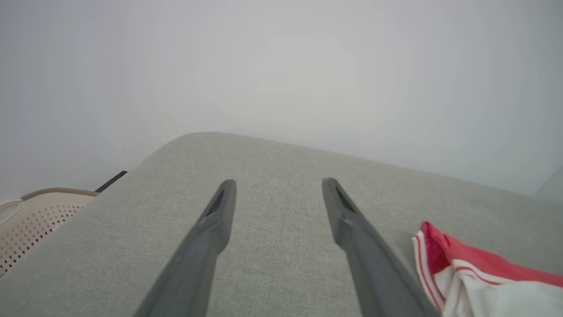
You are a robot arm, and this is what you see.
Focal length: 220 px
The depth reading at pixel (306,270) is 21.7 centimetres.
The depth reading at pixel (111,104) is 62.8 centimetres.
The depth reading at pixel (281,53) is 52.0 centimetres.
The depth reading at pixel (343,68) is 52.0 centimetres.
